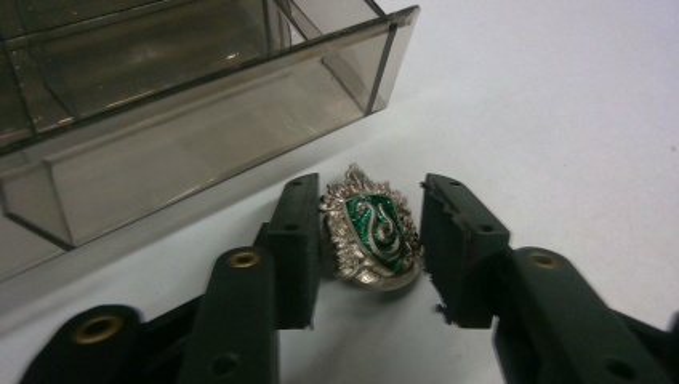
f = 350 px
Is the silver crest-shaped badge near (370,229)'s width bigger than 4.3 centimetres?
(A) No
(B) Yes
(A) No
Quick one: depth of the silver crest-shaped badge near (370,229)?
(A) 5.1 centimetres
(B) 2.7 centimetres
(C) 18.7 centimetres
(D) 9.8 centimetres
(D) 9.8 centimetres
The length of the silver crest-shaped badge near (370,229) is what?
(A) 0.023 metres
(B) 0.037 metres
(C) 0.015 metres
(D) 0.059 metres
(B) 0.037 metres
